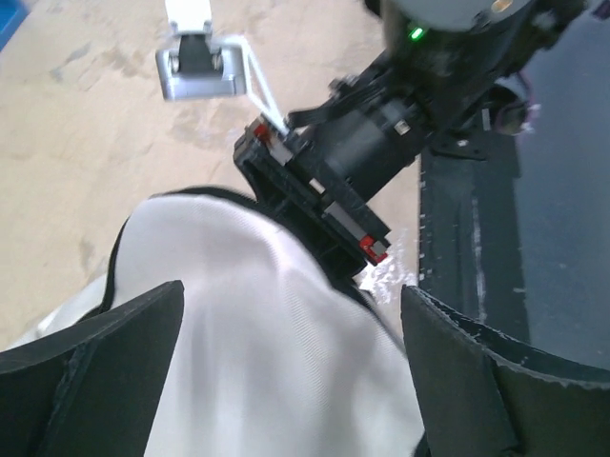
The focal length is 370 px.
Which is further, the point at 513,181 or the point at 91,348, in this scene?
the point at 513,181

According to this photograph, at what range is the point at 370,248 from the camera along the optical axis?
20.7cm

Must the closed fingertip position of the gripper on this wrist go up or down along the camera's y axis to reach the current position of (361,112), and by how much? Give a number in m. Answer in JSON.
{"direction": "up", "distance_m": 0.087}

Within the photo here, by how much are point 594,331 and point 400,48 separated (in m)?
0.375

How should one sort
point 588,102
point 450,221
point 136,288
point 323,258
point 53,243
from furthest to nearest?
point 588,102
point 450,221
point 53,243
point 323,258
point 136,288

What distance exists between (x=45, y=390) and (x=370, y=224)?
158 mm

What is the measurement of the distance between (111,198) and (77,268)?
7.9cm

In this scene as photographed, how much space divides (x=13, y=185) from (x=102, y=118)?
0.377 feet

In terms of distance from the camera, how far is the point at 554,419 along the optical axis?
2.17 inches

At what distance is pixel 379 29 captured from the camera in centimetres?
54.7

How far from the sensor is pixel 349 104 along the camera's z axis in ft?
0.651

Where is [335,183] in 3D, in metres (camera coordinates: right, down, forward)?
(0.012, -0.024, 0.187)

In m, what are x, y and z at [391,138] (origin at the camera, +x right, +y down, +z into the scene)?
(0.042, -0.049, 0.195)

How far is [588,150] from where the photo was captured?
1.560 ft

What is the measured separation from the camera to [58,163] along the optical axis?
0.393 meters

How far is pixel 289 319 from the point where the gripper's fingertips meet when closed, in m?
0.021

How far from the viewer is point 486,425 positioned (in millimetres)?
76

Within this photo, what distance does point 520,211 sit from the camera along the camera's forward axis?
0.424 meters

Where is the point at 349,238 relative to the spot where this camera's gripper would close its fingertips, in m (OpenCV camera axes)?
(0.029, -0.021, 0.056)

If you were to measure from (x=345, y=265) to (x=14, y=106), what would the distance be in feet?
1.434

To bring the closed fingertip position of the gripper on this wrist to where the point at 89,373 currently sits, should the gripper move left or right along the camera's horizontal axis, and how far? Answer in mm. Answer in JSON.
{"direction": "left", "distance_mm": 43}

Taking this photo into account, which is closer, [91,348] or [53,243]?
[91,348]

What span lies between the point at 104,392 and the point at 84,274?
0.993 ft

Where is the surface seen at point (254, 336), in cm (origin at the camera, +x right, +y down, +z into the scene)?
(-2.6, 4.9, 17.3)

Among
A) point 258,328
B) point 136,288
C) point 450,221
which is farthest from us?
point 450,221

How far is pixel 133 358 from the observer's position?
0.348ft

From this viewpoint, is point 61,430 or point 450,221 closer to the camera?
point 61,430
